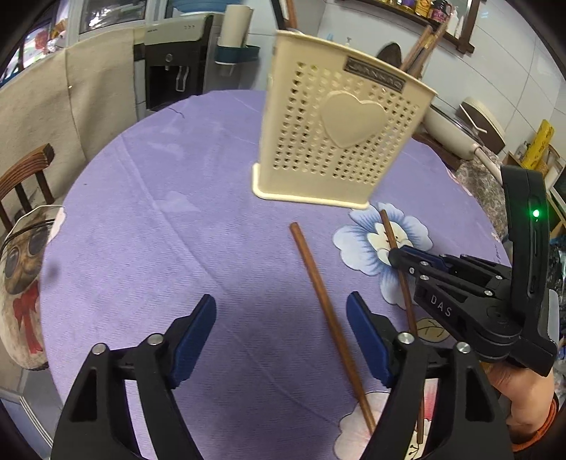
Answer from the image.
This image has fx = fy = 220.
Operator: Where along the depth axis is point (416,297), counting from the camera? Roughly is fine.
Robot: Approximately 12 cm
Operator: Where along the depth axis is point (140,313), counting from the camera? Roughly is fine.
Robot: Approximately 12 cm
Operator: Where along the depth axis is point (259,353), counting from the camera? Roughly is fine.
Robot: Approximately 12 cm
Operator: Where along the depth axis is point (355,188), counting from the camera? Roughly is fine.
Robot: Approximately 21 cm
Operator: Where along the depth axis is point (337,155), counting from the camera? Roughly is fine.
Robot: Approximately 18 cm
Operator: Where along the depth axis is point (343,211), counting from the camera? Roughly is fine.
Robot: Approximately 22 cm
